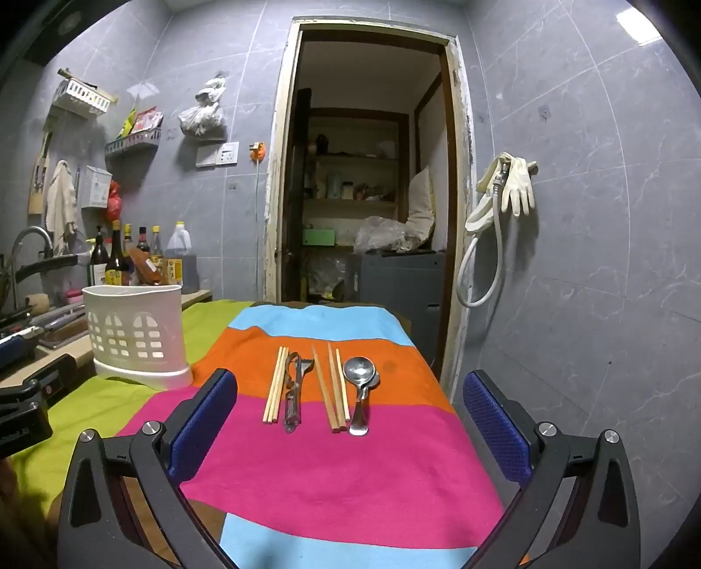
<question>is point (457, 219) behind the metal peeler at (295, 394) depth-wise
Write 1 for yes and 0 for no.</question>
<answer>1</answer>
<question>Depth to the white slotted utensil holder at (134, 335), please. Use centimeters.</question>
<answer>25.7</answer>
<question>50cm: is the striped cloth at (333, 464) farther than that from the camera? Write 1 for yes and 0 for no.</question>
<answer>0</answer>
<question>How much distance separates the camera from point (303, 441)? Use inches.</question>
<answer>8.8</answer>
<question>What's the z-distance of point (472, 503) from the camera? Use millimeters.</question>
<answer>140</answer>
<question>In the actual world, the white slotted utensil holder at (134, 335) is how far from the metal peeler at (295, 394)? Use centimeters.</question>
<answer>22.0</answer>
